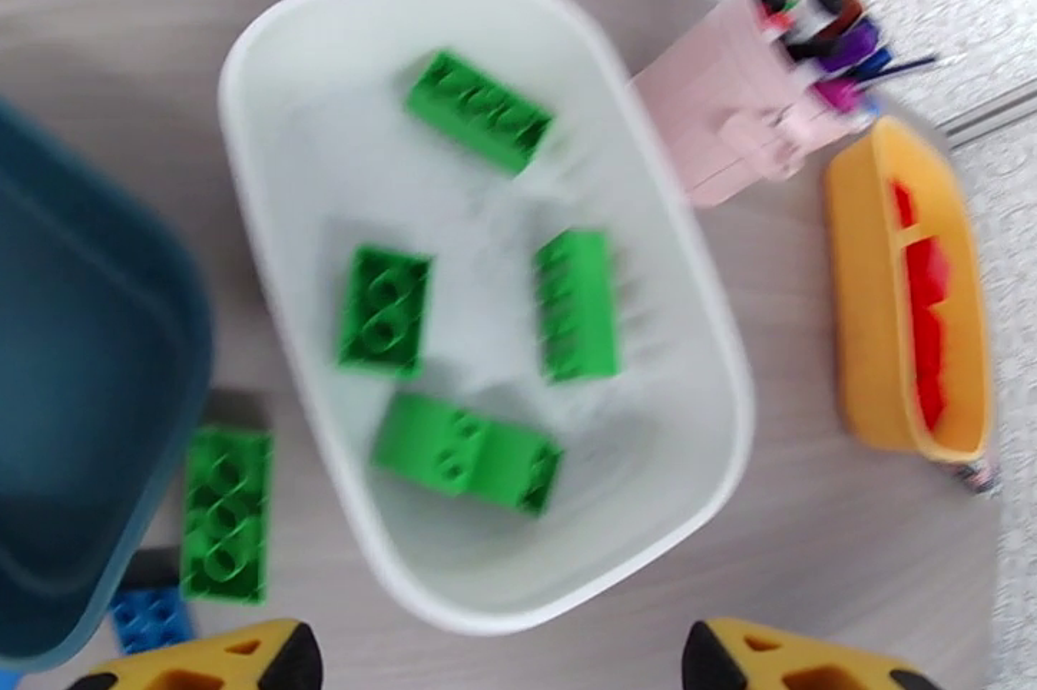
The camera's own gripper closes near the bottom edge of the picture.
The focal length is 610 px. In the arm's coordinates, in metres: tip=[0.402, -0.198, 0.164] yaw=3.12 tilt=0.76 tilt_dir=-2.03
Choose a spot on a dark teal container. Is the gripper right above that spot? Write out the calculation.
Dark teal container: at (20, 380)
Where the gripper would land: (341, 562)
Offset right in the image ≈ -0.140 m
Offset up in the image ≈ 0.062 m
Image right, in the arm's axes = (cos(yaw), sin(yaw)) = (cos(3.12), sin(3.12)) = (-1.000, 0.022)
Image up, in the arm's axes = (-sin(yaw), cos(yaw)) = (-0.022, -1.000)
Move = offset right · image right + offset up · image up = -0.140 · (-1.000, 0.022) + 0.062 · (-0.022, -1.000) = (0.139, -0.065) m
New position = tip + move = (0.402, -0.198) + (0.139, -0.065) = (0.541, -0.263) m
Distance to move = √(0.139² + (-0.065)²) = 0.153 m
Lined up (within 0.02 m)? 0.153 ≥ 0.02, so no
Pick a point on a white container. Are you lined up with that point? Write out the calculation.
White container: at (693, 308)
Where the gripper would land: (341, 562)
Offset right in the image ≈ 0.130 m
Offset up in the image ≈ 0.102 m
Image right, in the arm's axes = (cos(yaw), sin(yaw)) = (cos(3.12), sin(3.12)) = (-1.000, 0.022)
Image up, in the arm's axes = (-sin(yaw), cos(yaw)) = (-0.022, -1.000)
Move = offset right · image right + offset up · image up = 0.130 · (-1.000, 0.022) + 0.102 · (-0.022, -1.000) = (-0.132, -0.099) m
New position = tip + move = (0.402, -0.198) + (-0.132, -0.099) = (0.270, -0.297) m
Distance to move = √((-0.132)² + (-0.099)²) = 0.165 m
Lined up (within 0.02 m)? 0.165 ≥ 0.02, so no
